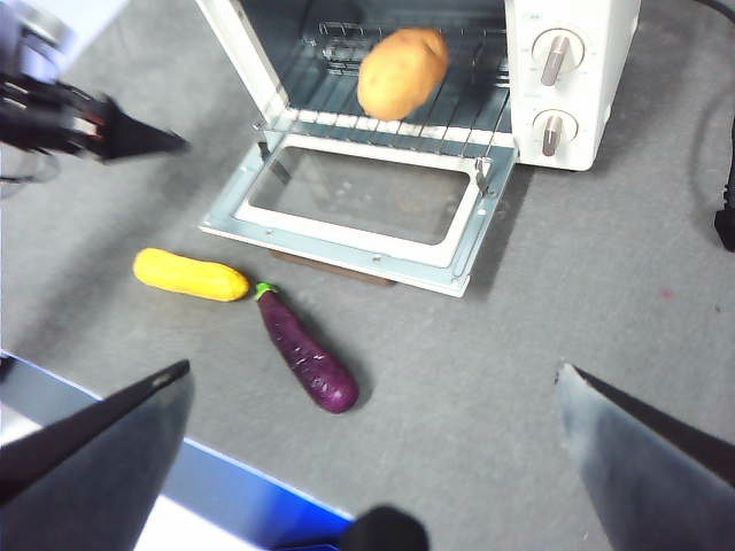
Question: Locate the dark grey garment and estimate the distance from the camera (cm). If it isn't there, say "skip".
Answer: skip

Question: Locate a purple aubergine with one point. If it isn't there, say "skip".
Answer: (304, 351)

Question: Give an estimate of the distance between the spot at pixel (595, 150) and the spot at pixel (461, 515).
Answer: 32.6 centimetres

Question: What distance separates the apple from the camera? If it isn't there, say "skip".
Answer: skip

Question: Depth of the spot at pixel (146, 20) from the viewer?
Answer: 87.8 centimetres

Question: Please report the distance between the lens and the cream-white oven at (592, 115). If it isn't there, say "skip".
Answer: 41.8 centimetres

